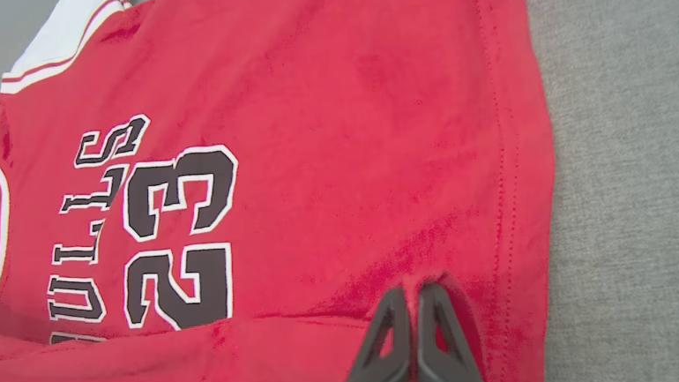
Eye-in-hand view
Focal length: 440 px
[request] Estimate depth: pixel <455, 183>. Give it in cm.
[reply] I'd say 16.5 cm.
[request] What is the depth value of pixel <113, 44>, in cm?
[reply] 32.1 cm or so.
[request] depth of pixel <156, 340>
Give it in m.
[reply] Approximately 0.206 m.
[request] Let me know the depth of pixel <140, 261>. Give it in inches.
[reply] The depth is 9.4 in.
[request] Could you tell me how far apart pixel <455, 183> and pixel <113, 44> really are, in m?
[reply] Around 0.260 m, point to point.
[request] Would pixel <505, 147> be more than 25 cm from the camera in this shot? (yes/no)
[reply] no
